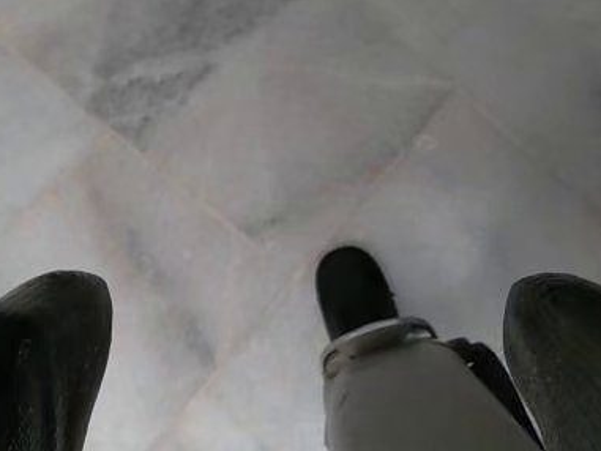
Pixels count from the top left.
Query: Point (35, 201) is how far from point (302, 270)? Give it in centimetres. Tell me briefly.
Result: Straight line: 30 centimeters.
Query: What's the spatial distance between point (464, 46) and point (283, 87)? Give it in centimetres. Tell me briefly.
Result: About 19 centimeters apart.
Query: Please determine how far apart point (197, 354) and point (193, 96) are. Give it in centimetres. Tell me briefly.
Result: Close to 27 centimeters.
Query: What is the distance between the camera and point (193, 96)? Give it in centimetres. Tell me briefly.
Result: 67 centimeters, roughly.
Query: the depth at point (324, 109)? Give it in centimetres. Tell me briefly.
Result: Looks like 67 centimeters.
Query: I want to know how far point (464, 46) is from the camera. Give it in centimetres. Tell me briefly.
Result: About 66 centimeters.
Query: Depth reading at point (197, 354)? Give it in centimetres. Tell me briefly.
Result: The camera is 67 centimeters from point (197, 354).
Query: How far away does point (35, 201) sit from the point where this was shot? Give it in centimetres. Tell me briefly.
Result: 68 centimeters or so.
